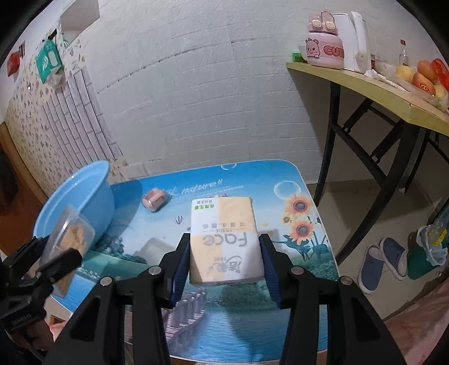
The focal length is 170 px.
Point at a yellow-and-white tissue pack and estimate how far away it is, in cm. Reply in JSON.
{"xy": [225, 248], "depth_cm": 10.5}
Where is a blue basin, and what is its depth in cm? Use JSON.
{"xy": [97, 194], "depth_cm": 23.3}
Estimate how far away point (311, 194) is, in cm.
95.9
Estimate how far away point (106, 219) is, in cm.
27.9
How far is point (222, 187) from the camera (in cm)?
32.6
